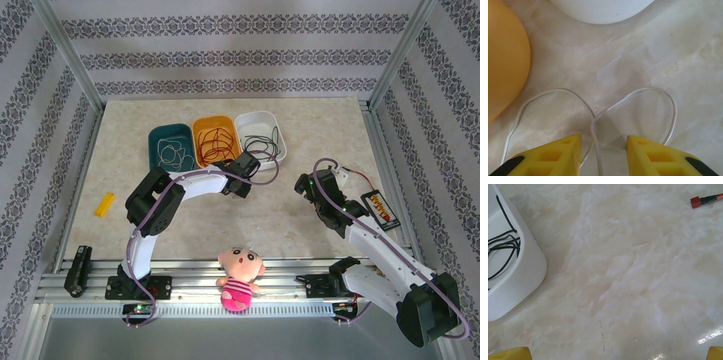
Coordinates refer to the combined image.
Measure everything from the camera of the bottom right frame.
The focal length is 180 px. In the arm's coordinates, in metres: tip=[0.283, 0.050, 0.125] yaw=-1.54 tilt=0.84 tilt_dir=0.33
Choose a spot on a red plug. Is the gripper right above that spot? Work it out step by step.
Red plug: at (695, 202)
Going straight down, the gripper lands at: (651, 353)
Gap right in the picture ≈ 0.072 m
Gap up in the picture ≈ 0.187 m
Picture right, in the arm's axes = (cos(yaw), sin(yaw)) = (cos(-1.54), sin(-1.54)) = (0.031, -1.000)
Picture up, in the arm's axes = (-sin(yaw), cos(yaw)) = (1.000, 0.031)
Move = gap right × picture right + gap up × picture up = 0.072 × (0.031, -1.000) + 0.187 × (1.000, 0.031) = (0.189, -0.066) m
Target = tip + move = (0.283, 0.050) + (0.189, -0.066) = (0.472, -0.016) m
Length of the move = √(0.189² + (-0.066)²) = 0.200 m
Lined up (within 0.02 m)? 0.200 ≥ 0.02, so no
